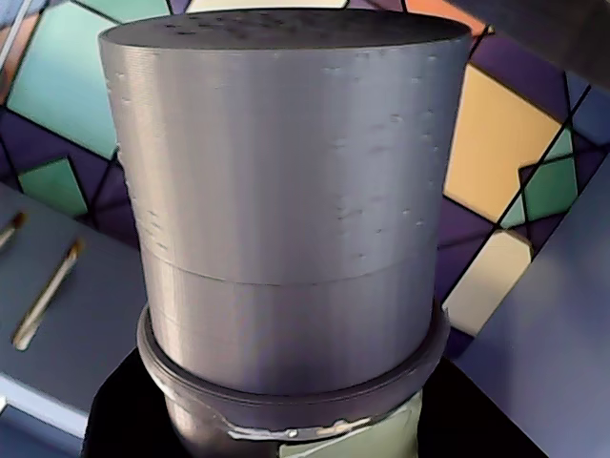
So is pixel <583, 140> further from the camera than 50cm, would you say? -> no
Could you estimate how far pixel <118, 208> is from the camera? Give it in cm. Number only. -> 23.6
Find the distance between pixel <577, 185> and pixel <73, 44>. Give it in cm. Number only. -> 19.8
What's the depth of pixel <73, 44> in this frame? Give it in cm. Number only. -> 21.1
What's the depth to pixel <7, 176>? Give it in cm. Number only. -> 22.8
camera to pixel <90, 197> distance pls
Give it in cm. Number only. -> 23.4
